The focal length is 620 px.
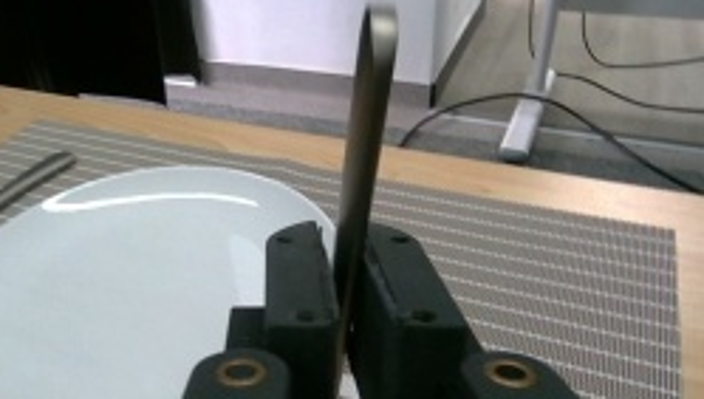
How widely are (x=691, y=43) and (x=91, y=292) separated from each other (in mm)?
2235

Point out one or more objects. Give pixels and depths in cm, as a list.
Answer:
- white plate (114, 312): 28.7 cm

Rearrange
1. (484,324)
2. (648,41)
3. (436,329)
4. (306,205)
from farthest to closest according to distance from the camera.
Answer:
(648,41), (306,205), (484,324), (436,329)

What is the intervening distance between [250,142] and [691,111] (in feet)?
5.405

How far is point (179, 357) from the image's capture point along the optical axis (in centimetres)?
26.4

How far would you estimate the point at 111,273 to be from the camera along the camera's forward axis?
309mm

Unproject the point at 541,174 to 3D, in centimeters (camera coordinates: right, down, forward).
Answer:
(11.2, -1.4, 38.5)

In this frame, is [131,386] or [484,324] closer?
[131,386]

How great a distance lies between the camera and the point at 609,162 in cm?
157.4

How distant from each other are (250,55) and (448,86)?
2.037 ft

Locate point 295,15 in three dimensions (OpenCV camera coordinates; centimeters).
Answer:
(-17.0, -53.1, 181.4)

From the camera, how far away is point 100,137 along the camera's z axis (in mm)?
443

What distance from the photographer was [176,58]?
2.006m

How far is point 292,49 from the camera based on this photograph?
1.882 meters

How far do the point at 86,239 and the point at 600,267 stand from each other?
27.2 cm

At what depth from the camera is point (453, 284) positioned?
1.008ft

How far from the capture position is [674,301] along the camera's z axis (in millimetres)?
296

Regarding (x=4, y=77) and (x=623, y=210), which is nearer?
(x=623, y=210)
